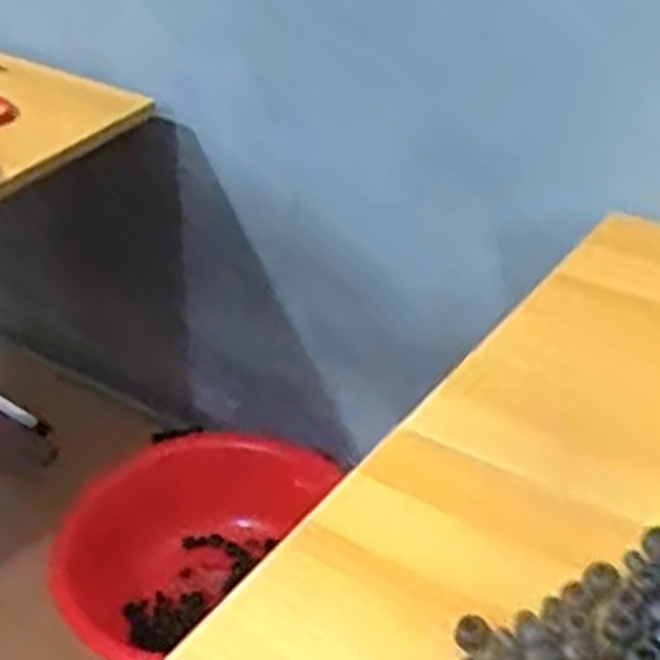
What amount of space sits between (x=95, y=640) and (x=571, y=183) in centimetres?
67.0

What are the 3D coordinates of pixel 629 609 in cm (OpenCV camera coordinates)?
(14.1, 13.3, 52.6)

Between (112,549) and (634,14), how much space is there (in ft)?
2.35

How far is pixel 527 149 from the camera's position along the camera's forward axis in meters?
1.06

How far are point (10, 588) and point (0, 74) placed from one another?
1.955ft

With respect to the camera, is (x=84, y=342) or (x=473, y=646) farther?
(x=84, y=342)

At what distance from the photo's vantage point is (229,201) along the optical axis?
115.5cm

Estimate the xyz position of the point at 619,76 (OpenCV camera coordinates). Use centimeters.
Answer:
(25.4, -22.4, 99.7)

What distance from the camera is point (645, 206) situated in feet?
3.48

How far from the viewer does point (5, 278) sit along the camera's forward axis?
61.66 inches

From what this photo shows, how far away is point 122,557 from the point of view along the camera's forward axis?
113.1 centimetres

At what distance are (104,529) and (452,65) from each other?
1.888ft

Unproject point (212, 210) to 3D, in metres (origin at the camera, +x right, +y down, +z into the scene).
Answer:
(-0.131, -0.132, 1.207)

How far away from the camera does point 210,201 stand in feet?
3.92

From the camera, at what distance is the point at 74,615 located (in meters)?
1.10

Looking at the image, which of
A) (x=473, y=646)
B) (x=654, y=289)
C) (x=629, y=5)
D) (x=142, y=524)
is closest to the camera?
(x=473, y=646)

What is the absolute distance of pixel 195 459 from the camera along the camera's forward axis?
1180 millimetres

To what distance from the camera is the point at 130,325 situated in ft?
5.62

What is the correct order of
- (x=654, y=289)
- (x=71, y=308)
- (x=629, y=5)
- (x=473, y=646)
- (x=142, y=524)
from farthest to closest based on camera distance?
(x=71, y=308)
(x=142, y=524)
(x=629, y=5)
(x=654, y=289)
(x=473, y=646)

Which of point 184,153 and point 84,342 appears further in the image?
point 84,342

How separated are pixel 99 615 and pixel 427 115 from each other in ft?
2.00

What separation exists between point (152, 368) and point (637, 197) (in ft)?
3.14

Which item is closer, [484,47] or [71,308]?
[484,47]
